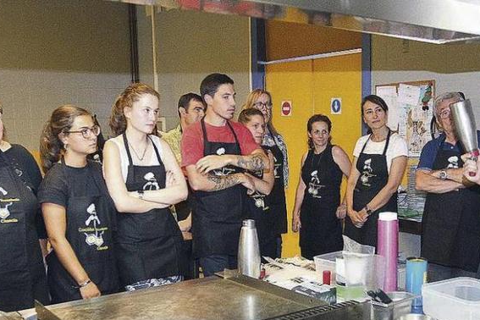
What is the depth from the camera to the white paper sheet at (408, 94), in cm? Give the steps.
Edge pixels: (397, 94), (420, 94)
Actual size across the line of sight ≈ 17.0 cm
Size in the image = 420 − 397 = 23 px
Focal length ≈ 580 px
Distance = focal length × actual size ÷ size in the image = 580 × 17.0 ÷ 23 = 428.7 cm
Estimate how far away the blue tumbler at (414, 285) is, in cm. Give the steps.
Edge pixels: (416, 257), (416, 313)
Actual size across the line of sight ≈ 18.5 cm
Size in the image = 313 − 257 = 56 px
Distance = focal length × actual size ÷ size in the image = 580 × 18.5 ÷ 56 = 191.6 cm
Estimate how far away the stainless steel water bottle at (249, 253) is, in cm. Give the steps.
Edge pixels: (249, 219), (249, 277)
Actual size across the line of sight ≈ 20.3 cm
Size in the image = 277 − 219 = 58 px
Distance = focal length × actual size ÷ size in the image = 580 × 20.3 ÷ 58 = 203.0 cm
